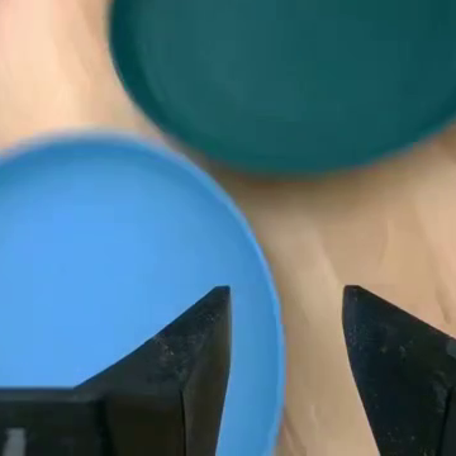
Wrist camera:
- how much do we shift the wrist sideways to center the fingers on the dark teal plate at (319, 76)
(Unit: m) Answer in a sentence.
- The lateral move that lines the hand up with the dark teal plate is 0.02 m to the right.
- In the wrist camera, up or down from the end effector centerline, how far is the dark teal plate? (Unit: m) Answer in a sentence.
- In tool coordinates, the vertical delta from the gripper's pointing axis to the dark teal plate is 0.06 m up.
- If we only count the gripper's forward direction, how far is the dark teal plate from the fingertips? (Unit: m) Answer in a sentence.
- Depth-wise, along the approach, the dark teal plate lies in front of the fingers by 0.12 m.
